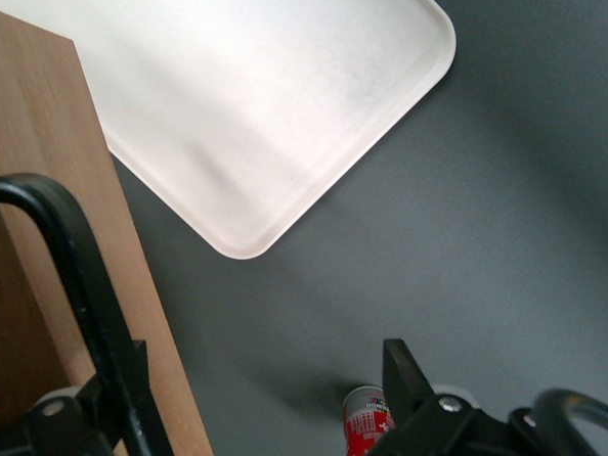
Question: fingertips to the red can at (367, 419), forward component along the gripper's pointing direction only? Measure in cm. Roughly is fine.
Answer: ~17 centimetres

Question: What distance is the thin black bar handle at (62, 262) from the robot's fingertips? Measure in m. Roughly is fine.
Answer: ~0.08 metres

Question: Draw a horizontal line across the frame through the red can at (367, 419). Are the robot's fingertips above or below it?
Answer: above

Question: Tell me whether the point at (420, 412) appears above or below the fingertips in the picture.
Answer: below

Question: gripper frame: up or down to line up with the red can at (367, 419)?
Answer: down

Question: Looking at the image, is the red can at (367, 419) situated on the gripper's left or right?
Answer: right

